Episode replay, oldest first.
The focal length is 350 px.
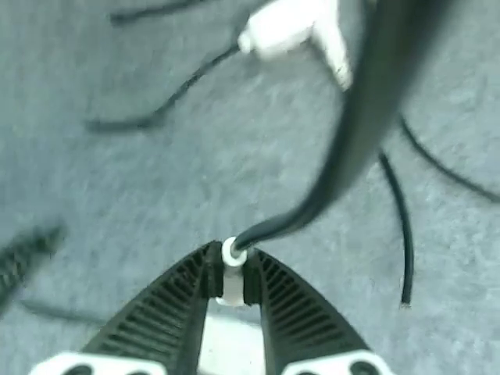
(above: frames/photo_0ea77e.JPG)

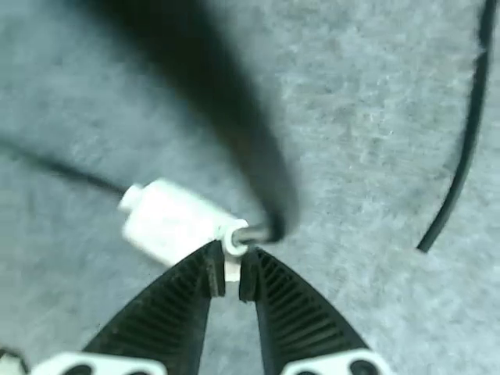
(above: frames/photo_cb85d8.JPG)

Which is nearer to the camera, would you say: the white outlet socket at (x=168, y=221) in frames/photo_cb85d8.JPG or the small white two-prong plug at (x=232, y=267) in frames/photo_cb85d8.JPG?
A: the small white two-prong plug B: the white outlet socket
A
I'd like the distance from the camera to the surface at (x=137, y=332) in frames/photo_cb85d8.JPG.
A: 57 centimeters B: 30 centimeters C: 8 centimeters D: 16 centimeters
C
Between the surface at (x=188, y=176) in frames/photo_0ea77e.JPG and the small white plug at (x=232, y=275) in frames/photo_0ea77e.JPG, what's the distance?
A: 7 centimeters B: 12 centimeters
B
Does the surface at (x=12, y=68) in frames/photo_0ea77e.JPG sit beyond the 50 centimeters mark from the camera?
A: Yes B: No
B
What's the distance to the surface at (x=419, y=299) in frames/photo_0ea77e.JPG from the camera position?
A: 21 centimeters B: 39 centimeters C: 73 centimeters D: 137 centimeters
A
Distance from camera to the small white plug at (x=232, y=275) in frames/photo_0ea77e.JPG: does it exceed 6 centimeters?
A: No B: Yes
B
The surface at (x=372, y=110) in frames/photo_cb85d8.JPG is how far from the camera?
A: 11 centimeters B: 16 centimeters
B
